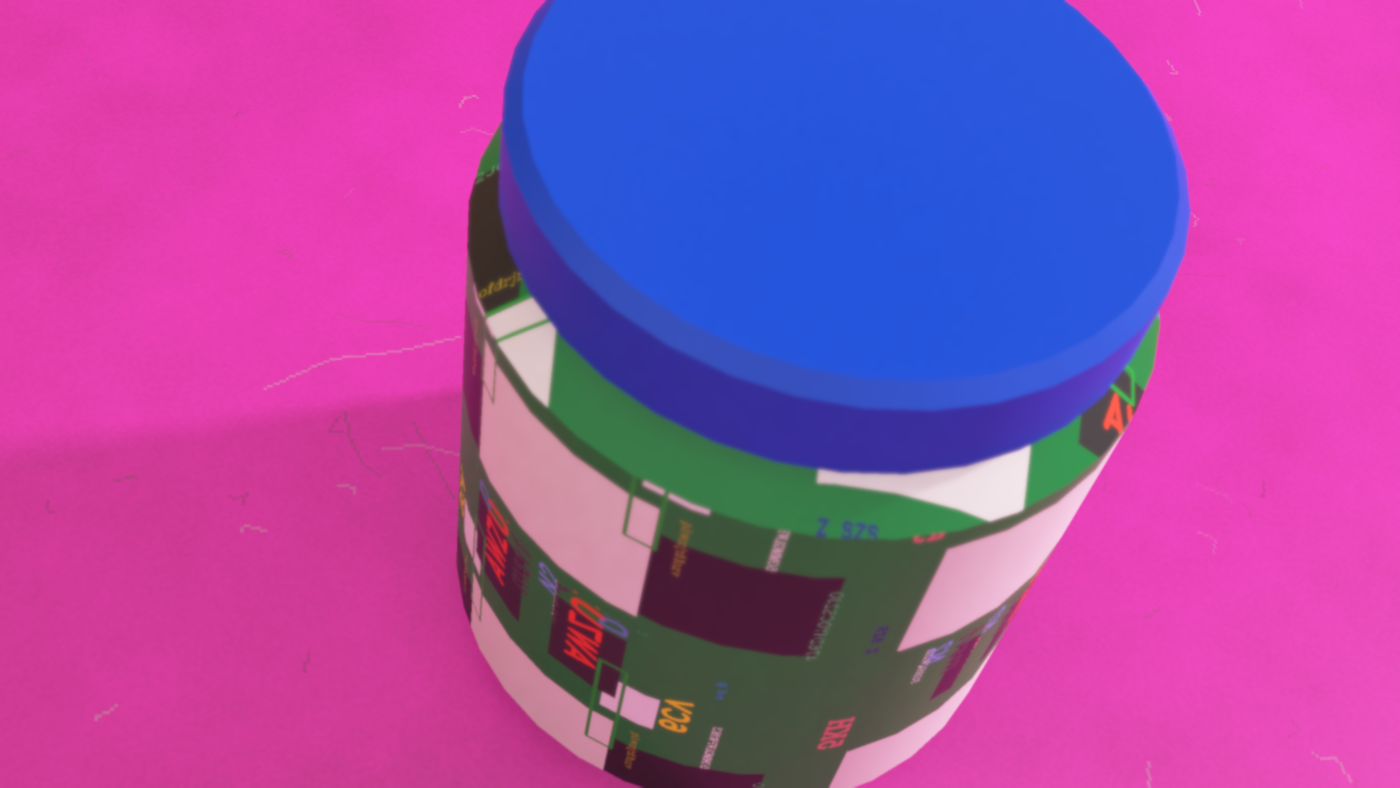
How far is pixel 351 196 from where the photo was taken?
0.934 ft

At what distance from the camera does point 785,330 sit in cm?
15.4

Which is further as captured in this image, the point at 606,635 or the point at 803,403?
the point at 606,635

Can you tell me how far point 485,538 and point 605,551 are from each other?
0.102 ft

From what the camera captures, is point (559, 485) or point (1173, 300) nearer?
point (559, 485)

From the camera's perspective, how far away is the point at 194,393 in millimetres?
255

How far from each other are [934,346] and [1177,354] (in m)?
0.148

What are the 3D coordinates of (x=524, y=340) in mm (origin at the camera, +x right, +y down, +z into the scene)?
(-19, -6, 172)

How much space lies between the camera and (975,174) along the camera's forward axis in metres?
0.170

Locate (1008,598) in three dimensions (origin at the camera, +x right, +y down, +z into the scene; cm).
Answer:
(3.8, 2.5, 19.5)

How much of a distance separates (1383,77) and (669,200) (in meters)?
0.242

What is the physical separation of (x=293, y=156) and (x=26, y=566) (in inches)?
3.58

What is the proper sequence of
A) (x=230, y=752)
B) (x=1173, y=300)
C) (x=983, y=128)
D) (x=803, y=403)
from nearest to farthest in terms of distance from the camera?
1. (x=803, y=403)
2. (x=983, y=128)
3. (x=230, y=752)
4. (x=1173, y=300)

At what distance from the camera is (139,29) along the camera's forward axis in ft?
0.992

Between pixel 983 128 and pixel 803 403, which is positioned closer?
pixel 803 403

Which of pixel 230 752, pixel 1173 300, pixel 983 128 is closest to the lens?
pixel 983 128

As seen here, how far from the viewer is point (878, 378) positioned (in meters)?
0.152

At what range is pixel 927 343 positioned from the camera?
0.155 metres

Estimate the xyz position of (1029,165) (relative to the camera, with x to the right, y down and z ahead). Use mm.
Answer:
(35, -25, 172)

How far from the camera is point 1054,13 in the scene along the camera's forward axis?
7.43 inches

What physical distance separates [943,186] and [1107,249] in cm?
1.8

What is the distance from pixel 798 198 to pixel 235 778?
116 mm

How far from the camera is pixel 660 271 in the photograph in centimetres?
15.6
